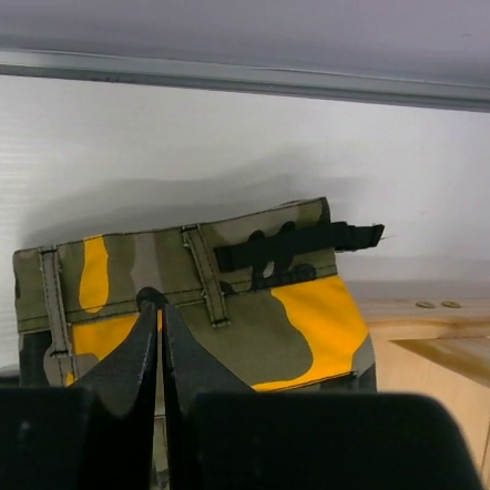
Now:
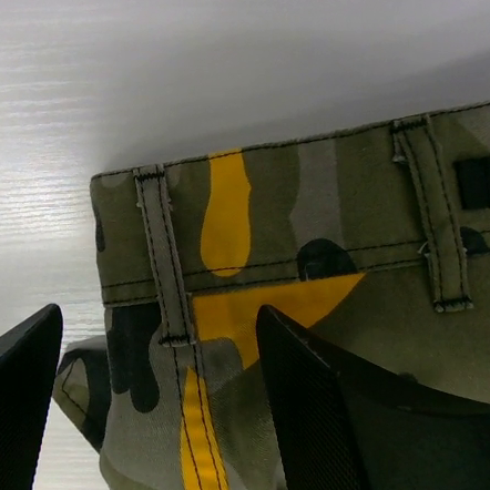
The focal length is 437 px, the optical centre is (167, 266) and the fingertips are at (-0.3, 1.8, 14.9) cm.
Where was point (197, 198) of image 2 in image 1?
[77, 264]
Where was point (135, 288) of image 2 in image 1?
[38, 321]
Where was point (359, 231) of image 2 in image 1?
[169, 283]
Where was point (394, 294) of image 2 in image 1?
[189, 323]
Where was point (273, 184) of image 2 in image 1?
[120, 255]
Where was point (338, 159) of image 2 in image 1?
[155, 243]
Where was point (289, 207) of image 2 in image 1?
[130, 269]
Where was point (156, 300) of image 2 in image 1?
[49, 329]
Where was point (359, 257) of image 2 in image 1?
[171, 298]
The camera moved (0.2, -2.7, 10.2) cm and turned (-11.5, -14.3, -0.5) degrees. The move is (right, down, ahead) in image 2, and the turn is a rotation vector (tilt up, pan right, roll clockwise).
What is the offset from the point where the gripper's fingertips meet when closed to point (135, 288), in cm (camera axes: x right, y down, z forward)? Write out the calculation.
Match in image 1: (38, 321)
Lens distortion: small
With the camera's turn undone = (38, 321) rotated by (11.5, 14.3, 0.5) degrees = (151, 231)
Parallax in y = 231 − 288 = -57 px
Pixels from centre = 231 − 266 = -35 px
Depth = (focal length × move down − pixels from centre × move ahead) / parallax = (437 × (-2.7) − (-35) × 10.2) / (-57) = (-1179.9 − (-357)) / (-57) = -822.9 / (-57) = 14.4 cm
Right of the camera = (x − centre x) × depth / focal length = (135 − 167) × 14.4 / 437 = -1.1 cm
Down from the camera = (y − centre y) × depth / focal length = (288 − 266) × 14.4 / 437 = 0.7 cm
From the fingertips = (right, down, depth) − fingertips = (-1.1, 0.7, 14.4) − (-0.3, 1.8, 14.9) = (-0.8, -1.1, -0.5) cm
Between the fingers? maybe
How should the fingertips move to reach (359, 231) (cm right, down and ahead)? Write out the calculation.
Match in image 1: (169, 283)
Lens distortion: small
With the camera's turn undone = (169, 283) rotated by (11.5, 14.3, 0.5) degrees = (282, 194)
Parallax in x = 282 − 359 = -77 px
Pixels from centre = 282 − 167 = 115 px
Depth = (focal length × move right − pixels from centre × move ahead) / parallax = (437 × 0.2 − 115 × 10.2) / (-77) = (87.4 − 1173) / (-77) = -1085.6 / (-77) = 14.1 cm
Right of the camera = (x − centre x) × depth / focal length = (359 − 167) × 14.1 / 437 = 6.2 cm
Down from the camera = (y − centre y) × depth / focal length = (231 − 266) × 14.1 / 437 = -1.1 cm
From the fingertips = (right, down, depth) − fingertips = (6.2, -1.1, 14.1) − (-0.3, 1.8, 14.9) = (6.5, -2.9, -0.8) cm
Between the fingers? no
